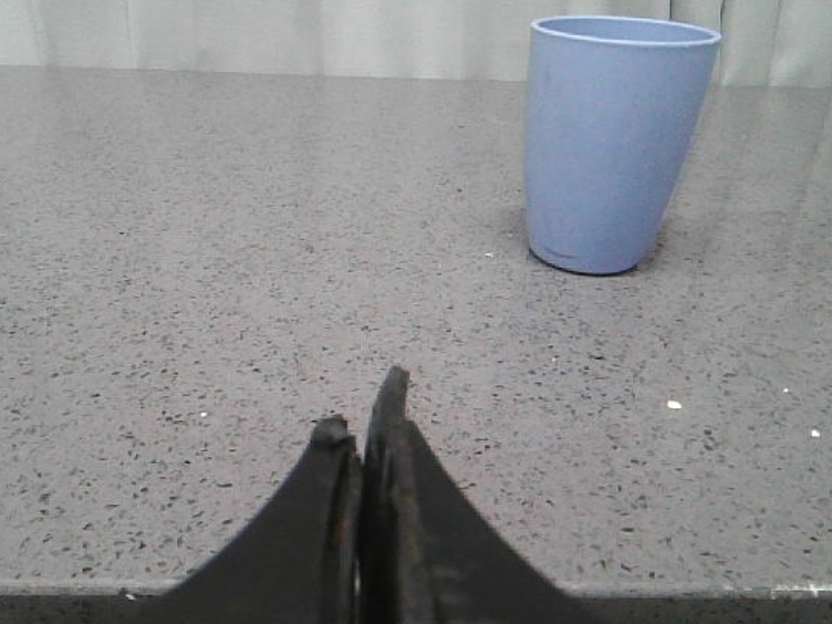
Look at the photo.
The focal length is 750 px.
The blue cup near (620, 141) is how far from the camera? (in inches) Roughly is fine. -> About 12 in.
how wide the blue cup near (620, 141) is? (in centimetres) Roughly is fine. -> About 7 cm.
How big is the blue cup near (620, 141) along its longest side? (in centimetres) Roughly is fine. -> About 12 cm.
